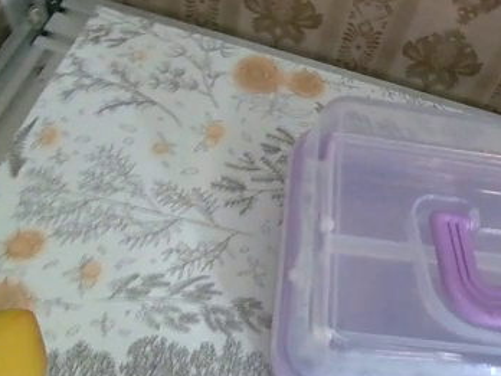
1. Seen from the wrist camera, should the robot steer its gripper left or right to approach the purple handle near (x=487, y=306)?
Right.
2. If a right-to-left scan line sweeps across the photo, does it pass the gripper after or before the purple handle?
After.
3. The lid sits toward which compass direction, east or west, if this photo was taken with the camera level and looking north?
East.
